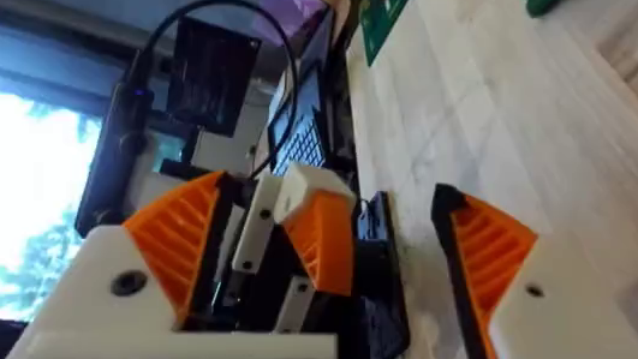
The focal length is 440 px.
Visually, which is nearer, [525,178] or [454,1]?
[525,178]

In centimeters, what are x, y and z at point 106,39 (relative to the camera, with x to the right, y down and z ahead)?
(-140.0, -92.9, 288.2)

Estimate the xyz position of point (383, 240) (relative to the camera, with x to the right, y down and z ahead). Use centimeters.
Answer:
(7.7, 7.2, 52.2)

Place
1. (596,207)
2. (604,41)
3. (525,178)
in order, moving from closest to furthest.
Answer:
(596,207), (604,41), (525,178)

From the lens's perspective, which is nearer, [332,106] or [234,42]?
[332,106]

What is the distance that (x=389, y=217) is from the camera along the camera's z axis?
0.541m

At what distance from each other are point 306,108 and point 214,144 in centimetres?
230.9

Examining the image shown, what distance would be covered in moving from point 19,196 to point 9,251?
37.5 centimetres

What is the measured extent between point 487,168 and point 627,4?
0.159m

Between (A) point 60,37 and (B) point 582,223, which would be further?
(A) point 60,37

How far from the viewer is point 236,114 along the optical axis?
2.075 meters

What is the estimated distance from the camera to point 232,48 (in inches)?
75.22

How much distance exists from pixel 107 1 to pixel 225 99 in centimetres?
146.4

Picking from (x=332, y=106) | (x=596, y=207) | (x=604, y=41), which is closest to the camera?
(x=596, y=207)

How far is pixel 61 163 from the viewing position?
318.6 centimetres

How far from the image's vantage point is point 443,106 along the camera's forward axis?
0.482 metres

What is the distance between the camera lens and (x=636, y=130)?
259mm

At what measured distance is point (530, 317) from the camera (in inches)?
5.58

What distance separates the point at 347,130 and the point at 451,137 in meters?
0.368

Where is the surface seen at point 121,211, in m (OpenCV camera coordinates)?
(-0.154, 0.025, 0.348)

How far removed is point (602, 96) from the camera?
288 mm

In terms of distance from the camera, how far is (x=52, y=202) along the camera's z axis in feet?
10.375

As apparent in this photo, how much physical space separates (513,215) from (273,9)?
1421 mm
